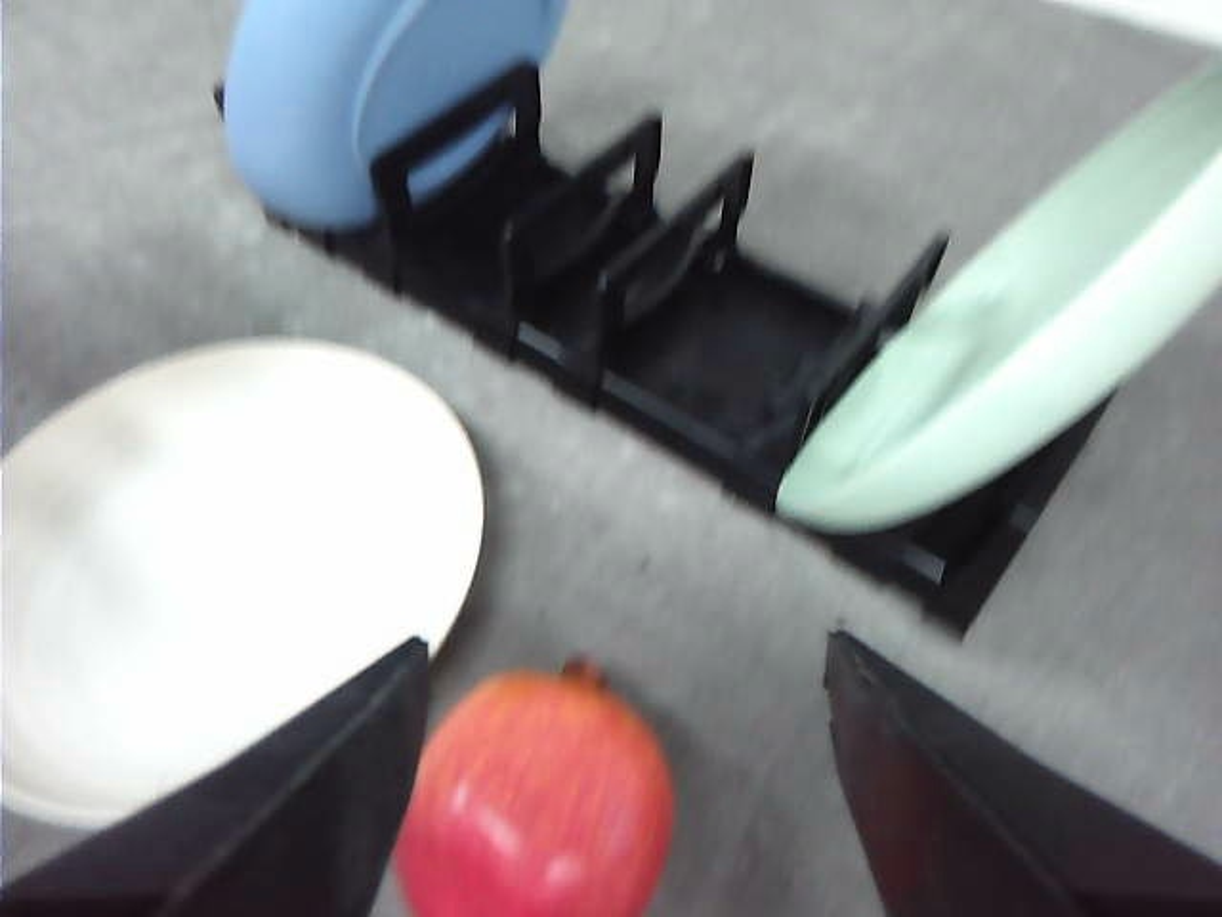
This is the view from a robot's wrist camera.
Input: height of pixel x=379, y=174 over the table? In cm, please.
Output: Its height is 6.9 cm.
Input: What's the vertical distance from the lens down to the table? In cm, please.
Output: It's 30.1 cm up.
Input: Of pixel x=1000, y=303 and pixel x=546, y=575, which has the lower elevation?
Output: Pixel x=546, y=575 is lower.
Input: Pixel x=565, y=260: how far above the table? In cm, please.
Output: Its height is 2.8 cm.
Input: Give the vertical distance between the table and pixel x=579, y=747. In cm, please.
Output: Its height is 6.9 cm.
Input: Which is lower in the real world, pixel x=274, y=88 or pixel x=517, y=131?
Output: Pixel x=517, y=131 is lower.
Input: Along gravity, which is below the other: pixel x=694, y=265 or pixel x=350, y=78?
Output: Pixel x=694, y=265 is lower.
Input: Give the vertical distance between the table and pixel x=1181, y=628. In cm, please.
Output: Its height is 0.0 cm.
